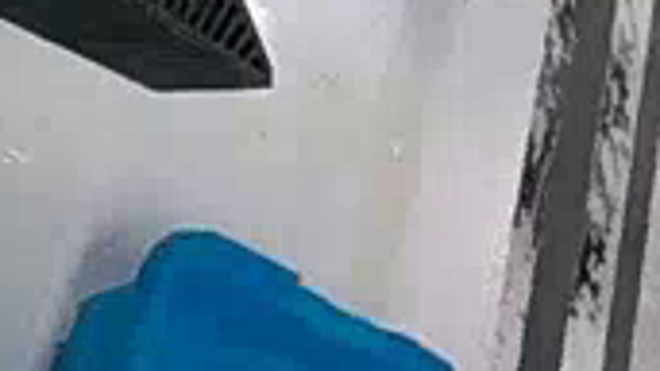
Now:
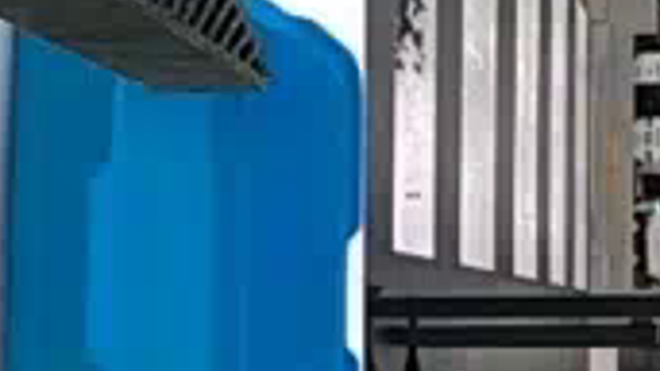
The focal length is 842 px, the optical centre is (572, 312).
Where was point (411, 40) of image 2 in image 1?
[587, 290]
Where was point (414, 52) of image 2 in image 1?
[590, 301]
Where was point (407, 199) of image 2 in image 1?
out of view
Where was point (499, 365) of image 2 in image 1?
out of view
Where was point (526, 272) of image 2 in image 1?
out of view
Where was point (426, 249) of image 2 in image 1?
out of view
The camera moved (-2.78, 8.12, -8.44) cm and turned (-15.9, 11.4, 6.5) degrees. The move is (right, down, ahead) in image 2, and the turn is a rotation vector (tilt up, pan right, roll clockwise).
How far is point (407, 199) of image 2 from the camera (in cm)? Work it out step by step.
Same point in image 1: out of view, so can't triangulate
Depth by eye ≈ 295.0 cm
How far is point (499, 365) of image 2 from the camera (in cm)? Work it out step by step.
Same point in image 1: out of view, so can't triangulate
Depth by eye ≈ 420.4 cm
